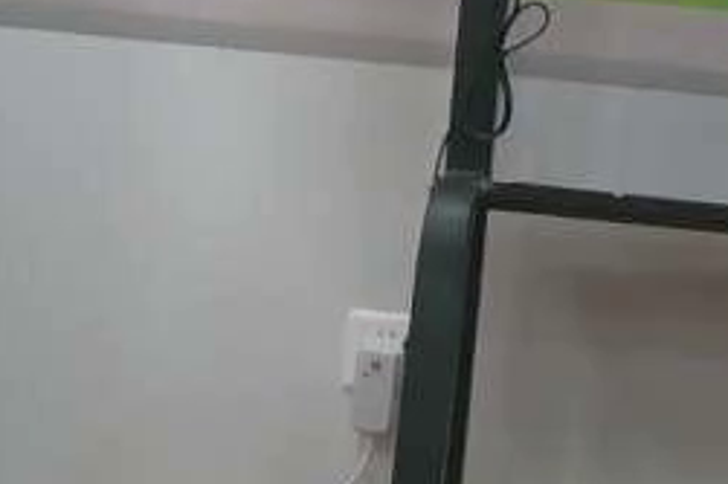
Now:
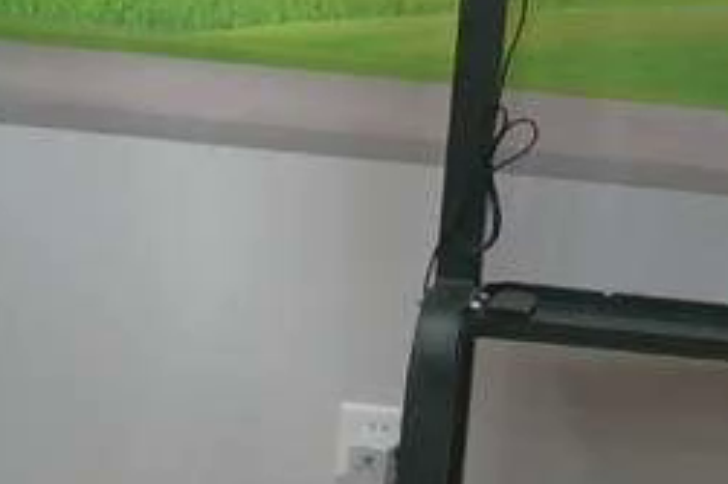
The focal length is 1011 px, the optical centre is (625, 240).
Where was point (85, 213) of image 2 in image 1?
[90, 117]
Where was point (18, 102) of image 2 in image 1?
[23, 5]
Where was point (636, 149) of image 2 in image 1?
[647, 51]
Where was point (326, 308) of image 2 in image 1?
[333, 214]
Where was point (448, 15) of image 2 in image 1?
out of view
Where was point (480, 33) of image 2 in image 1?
out of view
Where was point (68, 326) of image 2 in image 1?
[72, 233]
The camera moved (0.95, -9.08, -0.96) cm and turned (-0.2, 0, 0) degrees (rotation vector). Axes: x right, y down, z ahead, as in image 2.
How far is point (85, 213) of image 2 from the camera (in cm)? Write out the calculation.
Match in image 1: (90, 117)
Lens distortion: small
Without the rotation = (90, 117) rotated by (0.2, 0, 0) degrees = (90, 113)
Disparity in y = 113 − 213 = -100 px
Pixels from centre = 113 − 240 = -127 px
Depth = (focal length × move down − pixels from centre × move ahead) / disparity = (1011 × (-9.08) − (-127) × (-0.96)) / (-100) = (-9179.88 − 121.92) / (-100) = -9301.8 / (-100) = 93.0 cm
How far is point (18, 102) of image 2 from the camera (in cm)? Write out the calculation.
Match in image 1: (23, 5)
Lens distortion: small
Without the rotation = (23, 5) rotated by (0.2, 0, 0) degrees = (23, 1)
Disparity in y = 1 − 102 = -101 px
Pixels from centre = 1 − 240 = -239 px
Depth = (focal length × move down − pixels from centre × move ahead) / disparity = (1011 × (-9.08) − (-239) × (-0.96)) / (-101) = (-9179.88 − 229.44) / (-101) = -9409.32 / (-101) = 93.2 cm
